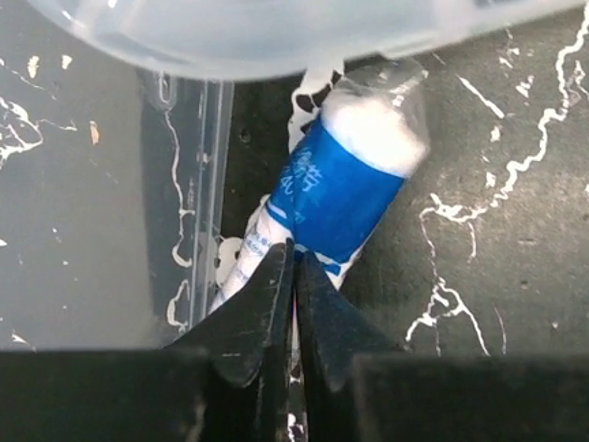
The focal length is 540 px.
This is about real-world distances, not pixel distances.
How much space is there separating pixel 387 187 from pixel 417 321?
6.3 centimetres

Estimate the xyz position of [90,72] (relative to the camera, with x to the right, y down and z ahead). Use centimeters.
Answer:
(-6.5, -4.8, 17.0)

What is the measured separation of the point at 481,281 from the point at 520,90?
62 mm

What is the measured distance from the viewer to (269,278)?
0.386ft

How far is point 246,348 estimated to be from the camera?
82mm

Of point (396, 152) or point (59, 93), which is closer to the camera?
point (396, 152)

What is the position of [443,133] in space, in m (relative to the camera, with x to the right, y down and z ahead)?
(0.046, -0.027, 0.162)

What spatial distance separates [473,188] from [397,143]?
0.044 meters

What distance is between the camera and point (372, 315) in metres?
0.183

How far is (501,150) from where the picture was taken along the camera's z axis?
16.1cm

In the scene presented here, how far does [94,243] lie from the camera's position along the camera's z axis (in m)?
0.188

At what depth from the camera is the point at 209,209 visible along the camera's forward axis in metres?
0.179

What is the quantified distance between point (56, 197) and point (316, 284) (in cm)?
11.3

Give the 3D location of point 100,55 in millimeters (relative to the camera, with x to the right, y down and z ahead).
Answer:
(-62, -53, 168)

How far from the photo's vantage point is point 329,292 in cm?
11.0

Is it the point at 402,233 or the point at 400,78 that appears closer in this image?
the point at 400,78

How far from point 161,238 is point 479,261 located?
10.6 cm

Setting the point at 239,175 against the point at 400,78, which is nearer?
the point at 400,78

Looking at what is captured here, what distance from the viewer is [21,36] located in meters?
0.169

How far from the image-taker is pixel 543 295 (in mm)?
173

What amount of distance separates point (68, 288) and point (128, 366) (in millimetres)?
176
